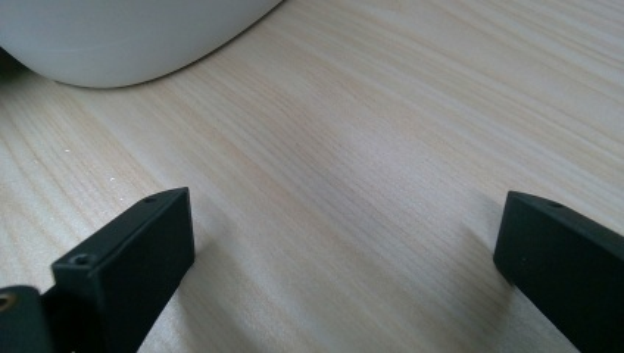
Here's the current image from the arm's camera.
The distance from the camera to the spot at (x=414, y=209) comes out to 0.105 m.
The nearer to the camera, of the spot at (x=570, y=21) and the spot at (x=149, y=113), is the spot at (x=149, y=113).
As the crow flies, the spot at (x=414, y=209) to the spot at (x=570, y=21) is 0.125 m.
